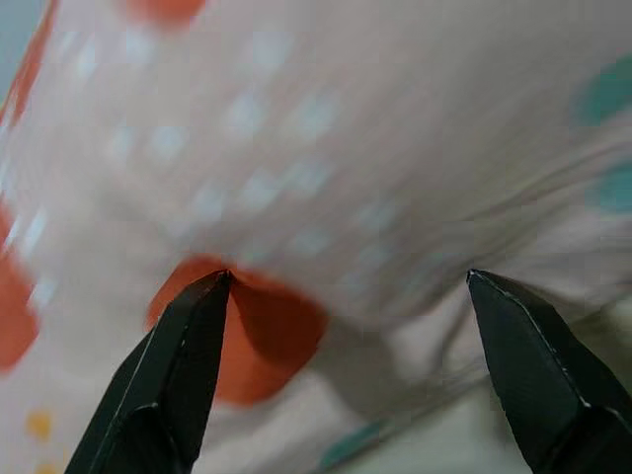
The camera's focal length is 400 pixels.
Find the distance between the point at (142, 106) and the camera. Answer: Around 84 mm.
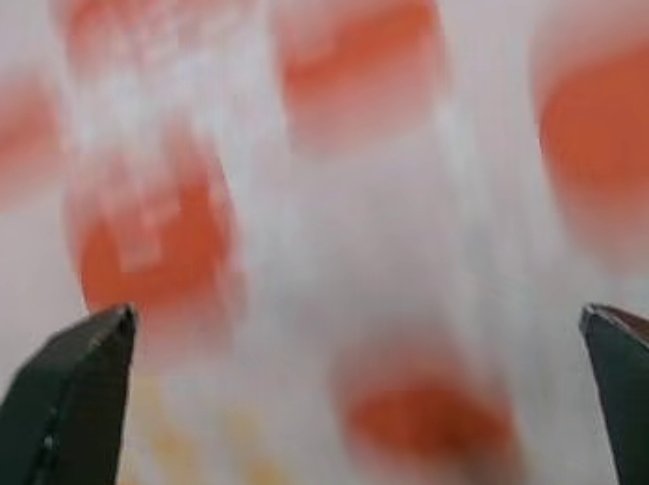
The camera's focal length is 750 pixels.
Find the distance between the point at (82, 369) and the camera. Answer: Around 87 mm.
